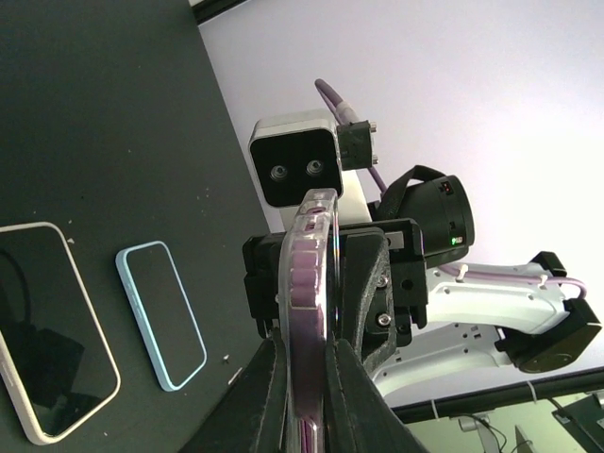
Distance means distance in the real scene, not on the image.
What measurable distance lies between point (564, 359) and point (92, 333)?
18.69 inches

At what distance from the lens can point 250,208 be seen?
2.444 ft

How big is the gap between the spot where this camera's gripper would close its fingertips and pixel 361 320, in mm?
59

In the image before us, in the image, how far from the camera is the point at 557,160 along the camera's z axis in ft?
2.428

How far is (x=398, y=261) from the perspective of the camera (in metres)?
0.213

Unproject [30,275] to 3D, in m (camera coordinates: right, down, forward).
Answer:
(-0.198, 0.033, 0.266)

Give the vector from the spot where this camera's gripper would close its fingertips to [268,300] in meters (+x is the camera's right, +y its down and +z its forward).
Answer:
(-0.021, 0.009, 0.125)

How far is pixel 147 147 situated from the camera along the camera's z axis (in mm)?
472

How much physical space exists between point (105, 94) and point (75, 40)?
62 millimetres

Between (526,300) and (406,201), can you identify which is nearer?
(406,201)

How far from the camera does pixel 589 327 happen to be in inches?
14.14

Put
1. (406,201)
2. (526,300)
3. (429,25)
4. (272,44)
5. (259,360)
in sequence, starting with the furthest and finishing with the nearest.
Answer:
(272,44), (429,25), (526,300), (406,201), (259,360)

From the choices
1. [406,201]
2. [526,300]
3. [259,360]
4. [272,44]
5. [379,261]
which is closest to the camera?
[259,360]

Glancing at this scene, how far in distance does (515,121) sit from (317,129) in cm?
73.3

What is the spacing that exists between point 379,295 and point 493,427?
2.857 ft

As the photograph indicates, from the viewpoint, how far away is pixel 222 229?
598mm

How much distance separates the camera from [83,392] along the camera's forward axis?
0.910ft

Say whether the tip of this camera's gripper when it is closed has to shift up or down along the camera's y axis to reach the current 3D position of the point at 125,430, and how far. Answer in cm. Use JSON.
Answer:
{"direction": "down", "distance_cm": 13.8}

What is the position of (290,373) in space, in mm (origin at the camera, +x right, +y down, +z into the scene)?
(-3, 33, 85)

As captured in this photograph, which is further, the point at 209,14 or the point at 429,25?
the point at 209,14

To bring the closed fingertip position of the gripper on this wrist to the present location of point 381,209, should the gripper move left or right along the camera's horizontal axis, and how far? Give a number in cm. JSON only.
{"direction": "right", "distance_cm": 5.9}

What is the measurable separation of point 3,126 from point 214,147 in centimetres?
39.1

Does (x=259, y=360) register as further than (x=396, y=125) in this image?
No

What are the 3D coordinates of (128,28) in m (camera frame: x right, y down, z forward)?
(-0.245, -0.282, 0.516)

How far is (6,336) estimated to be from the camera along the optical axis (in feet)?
0.784

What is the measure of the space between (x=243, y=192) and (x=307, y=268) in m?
0.666

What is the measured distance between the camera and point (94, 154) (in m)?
0.380
